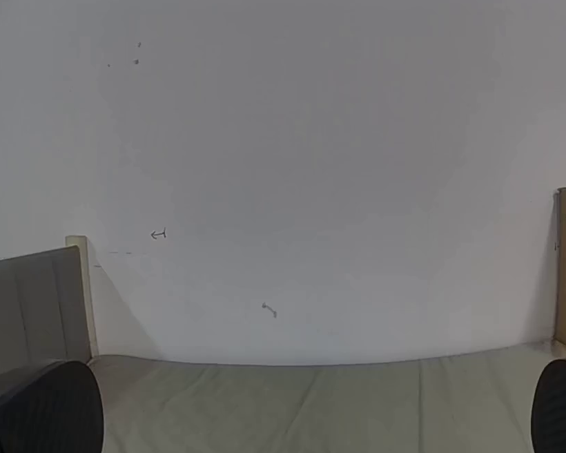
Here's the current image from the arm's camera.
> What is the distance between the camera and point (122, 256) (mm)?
Approx. 1188 mm.
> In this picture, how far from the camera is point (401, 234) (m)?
Approx. 1.105 m.
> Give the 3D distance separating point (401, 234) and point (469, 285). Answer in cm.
Approx. 27.3 cm.
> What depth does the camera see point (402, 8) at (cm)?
Approx. 104.6 cm.
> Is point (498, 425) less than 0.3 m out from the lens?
No.
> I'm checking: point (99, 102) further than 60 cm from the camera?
Yes.
